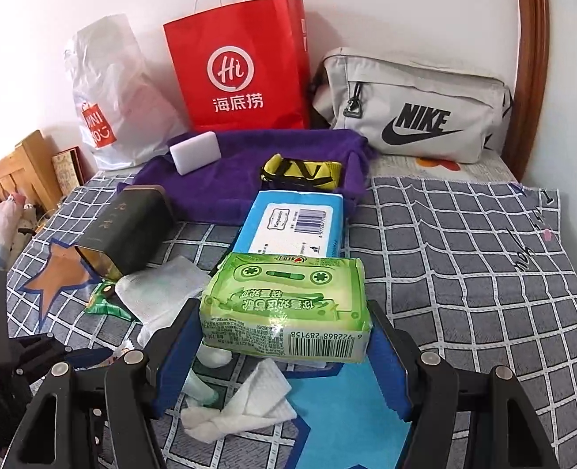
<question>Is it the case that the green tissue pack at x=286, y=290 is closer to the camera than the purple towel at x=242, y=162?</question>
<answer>yep</answer>
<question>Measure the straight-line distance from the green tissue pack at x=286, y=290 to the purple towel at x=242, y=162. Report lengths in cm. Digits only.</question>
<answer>36.7</answer>
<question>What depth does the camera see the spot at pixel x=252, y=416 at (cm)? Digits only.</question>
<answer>16.5</answer>
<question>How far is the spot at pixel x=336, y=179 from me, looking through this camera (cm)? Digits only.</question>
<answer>35.6</answer>
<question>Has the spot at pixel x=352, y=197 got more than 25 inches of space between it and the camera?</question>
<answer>nope</answer>
